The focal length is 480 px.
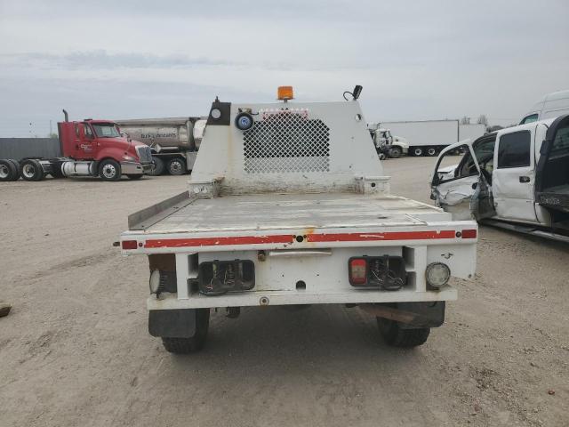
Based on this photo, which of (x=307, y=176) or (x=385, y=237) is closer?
(x=385, y=237)

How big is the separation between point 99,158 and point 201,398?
61.6 feet

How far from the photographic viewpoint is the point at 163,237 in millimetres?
2869

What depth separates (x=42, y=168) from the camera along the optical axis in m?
20.8

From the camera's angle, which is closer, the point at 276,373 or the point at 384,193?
the point at 276,373

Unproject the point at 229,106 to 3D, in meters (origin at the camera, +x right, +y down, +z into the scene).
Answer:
(-0.62, -1.22, 5.43)

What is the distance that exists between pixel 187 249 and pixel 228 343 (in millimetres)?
1532

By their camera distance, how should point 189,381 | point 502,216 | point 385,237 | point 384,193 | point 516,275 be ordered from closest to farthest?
point 385,237
point 189,381
point 384,193
point 516,275
point 502,216

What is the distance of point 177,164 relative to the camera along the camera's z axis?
2414cm

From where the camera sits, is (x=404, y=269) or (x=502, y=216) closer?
(x=404, y=269)

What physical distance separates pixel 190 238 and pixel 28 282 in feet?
13.9

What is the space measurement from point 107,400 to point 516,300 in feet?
13.6

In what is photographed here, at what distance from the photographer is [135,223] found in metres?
3.21

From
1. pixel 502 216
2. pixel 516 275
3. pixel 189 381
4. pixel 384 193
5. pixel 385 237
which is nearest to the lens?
pixel 385 237

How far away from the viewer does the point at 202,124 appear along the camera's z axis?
23.9 meters

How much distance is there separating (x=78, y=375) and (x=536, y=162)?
269 inches

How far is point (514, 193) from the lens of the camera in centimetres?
779

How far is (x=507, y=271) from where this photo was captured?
625 cm

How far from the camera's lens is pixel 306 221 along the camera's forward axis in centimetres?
320

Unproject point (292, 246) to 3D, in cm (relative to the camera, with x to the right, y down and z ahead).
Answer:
(5, 20, 287)

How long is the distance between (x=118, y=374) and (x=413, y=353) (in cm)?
230

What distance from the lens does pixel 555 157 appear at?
7102mm

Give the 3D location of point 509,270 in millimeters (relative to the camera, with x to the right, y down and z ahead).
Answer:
(2966, 755, 6285)
